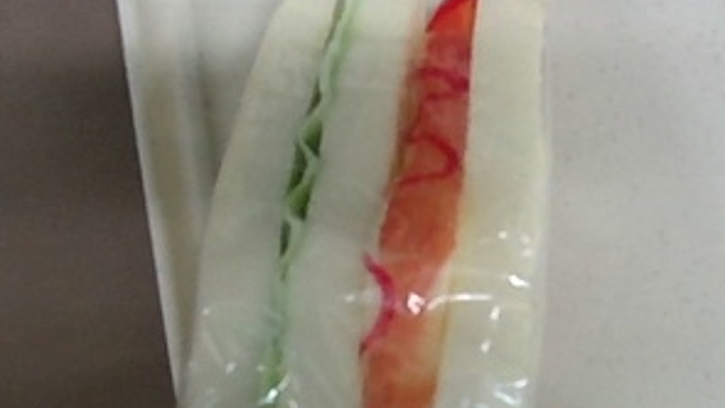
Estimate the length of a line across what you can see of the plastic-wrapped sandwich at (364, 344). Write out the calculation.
Real size ~ 4.6 cm
Endpoints: (194, 334), (538, 355)
Apparent size = sqrt((538 - 194)**2 + (355 - 334)**2) = 345 px
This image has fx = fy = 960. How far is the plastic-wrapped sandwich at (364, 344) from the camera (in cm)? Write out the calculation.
Distance = focal length * real size / apparent size = 960 * 4.6 / 345 = 12.8 cm
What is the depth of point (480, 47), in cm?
15.8
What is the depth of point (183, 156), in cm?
19.3
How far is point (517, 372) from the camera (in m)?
0.122
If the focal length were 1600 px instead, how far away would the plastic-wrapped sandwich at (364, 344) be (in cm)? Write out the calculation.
Distance = focal length * real size / apparent size = 1600 * 4.6 / 345 = 21.3 cm
